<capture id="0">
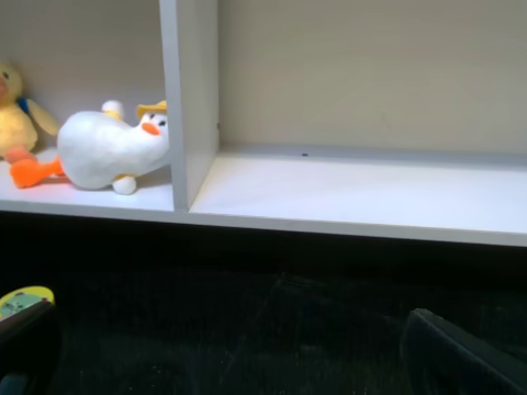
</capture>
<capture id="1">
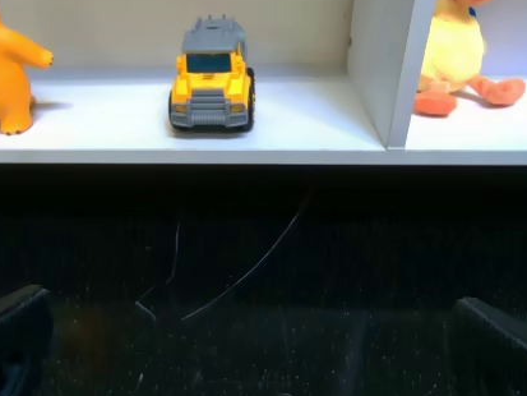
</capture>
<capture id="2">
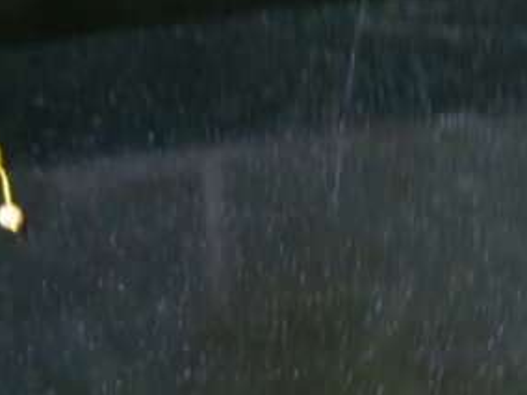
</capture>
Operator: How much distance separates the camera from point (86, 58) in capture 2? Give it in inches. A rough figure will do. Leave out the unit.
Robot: 14
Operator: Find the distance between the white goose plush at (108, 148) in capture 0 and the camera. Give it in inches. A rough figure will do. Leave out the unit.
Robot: 13
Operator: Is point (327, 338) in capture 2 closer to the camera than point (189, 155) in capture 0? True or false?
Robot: True
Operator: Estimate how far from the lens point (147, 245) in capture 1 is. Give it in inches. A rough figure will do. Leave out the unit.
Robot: 14
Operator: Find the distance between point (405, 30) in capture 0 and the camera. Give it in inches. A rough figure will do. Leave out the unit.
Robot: 17
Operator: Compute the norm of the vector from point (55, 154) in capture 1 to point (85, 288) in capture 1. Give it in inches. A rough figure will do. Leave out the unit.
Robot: 4
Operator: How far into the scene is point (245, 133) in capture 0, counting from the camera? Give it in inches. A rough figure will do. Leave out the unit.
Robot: 19
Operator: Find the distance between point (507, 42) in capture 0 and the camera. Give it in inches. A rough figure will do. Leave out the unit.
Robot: 17
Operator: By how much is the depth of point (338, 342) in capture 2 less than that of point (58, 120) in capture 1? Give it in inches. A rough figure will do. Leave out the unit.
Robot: 3
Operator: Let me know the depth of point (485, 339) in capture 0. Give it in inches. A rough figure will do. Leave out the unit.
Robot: 13
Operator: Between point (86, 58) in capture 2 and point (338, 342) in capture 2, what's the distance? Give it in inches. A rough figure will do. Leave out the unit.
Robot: 8
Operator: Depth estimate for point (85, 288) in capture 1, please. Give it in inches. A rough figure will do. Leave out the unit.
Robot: 12
